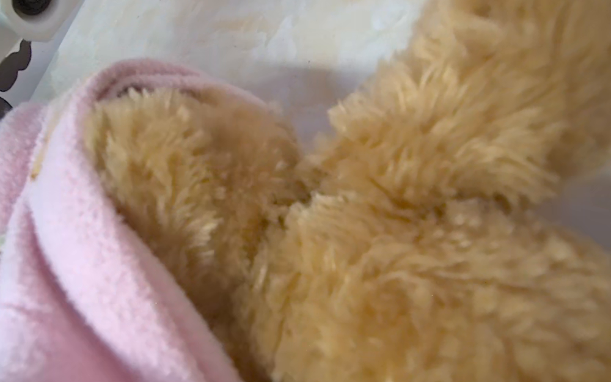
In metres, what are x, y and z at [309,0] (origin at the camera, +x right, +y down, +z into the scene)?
(0.001, -0.099, 0.234)

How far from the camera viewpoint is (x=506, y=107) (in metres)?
0.08

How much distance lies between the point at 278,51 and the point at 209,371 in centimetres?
18.9

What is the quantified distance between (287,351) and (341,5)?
18.1 centimetres

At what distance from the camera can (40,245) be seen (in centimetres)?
8.1

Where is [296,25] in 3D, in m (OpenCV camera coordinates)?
(-0.007, -0.086, 0.232)

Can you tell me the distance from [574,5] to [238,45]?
0.21 meters

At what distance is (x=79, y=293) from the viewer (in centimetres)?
7.6

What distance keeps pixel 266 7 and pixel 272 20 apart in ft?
0.05

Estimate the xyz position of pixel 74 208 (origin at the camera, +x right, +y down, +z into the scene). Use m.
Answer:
(-0.048, 0.003, 0.080)

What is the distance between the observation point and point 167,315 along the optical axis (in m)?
0.07

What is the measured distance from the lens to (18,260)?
79mm

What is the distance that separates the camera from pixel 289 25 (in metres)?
0.24

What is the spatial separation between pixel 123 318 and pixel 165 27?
0.31 metres

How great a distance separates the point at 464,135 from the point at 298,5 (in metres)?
0.19

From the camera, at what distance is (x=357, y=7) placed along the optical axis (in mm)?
209

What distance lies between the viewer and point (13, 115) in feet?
0.36

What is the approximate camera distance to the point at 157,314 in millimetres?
74
